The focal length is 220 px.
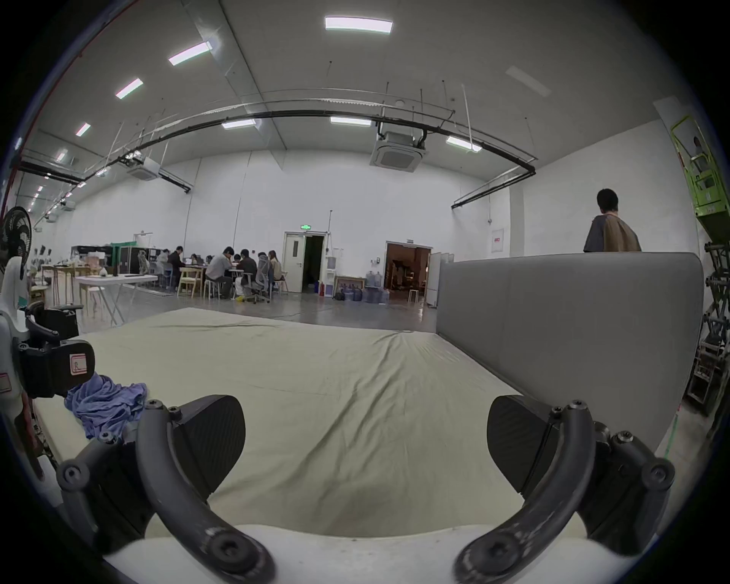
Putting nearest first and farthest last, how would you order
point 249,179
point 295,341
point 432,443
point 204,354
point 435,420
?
point 432,443, point 435,420, point 204,354, point 295,341, point 249,179

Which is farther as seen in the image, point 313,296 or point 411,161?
point 313,296

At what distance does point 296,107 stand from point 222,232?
16.220 ft

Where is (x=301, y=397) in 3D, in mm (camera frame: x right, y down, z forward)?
(-187, 308, 571)

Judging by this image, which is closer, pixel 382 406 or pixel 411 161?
pixel 382 406

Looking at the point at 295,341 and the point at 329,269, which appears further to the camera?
the point at 329,269

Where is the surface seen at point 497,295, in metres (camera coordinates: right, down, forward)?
(0.574, 0.013, 0.823)

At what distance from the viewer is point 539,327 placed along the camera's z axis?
0.562m

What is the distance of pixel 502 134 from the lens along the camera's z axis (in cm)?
401.7

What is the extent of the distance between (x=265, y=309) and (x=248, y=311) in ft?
1.666

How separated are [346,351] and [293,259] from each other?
6716 millimetres

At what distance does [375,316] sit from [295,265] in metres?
3.822

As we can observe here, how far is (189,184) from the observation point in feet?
19.689

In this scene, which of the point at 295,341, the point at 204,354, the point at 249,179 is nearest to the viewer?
the point at 204,354

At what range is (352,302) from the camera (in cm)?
637.5

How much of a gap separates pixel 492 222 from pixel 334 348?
8.582 metres

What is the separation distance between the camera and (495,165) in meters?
5.922

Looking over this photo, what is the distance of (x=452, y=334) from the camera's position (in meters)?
1.222

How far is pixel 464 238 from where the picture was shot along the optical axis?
7415mm

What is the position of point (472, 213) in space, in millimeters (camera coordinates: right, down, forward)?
(4160, -3045, 7344)

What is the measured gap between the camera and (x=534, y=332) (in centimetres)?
58.3

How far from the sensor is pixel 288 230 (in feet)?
22.559

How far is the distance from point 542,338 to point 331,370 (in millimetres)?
760
